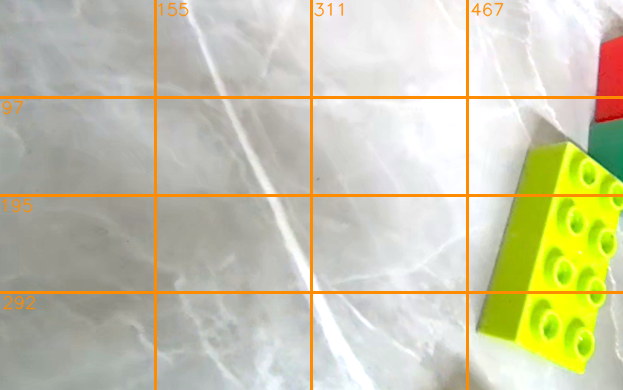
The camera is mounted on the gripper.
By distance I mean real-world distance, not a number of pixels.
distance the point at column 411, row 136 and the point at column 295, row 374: around 0.072 meters
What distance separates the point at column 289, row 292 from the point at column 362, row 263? around 0.022 meters
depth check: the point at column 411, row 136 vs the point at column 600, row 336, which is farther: the point at column 600, row 336
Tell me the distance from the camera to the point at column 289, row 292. around 0.145 meters
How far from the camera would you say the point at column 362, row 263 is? around 0.153 meters
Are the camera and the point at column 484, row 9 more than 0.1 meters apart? yep
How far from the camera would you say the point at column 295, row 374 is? around 0.144 meters
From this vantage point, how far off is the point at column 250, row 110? around 0.144 meters
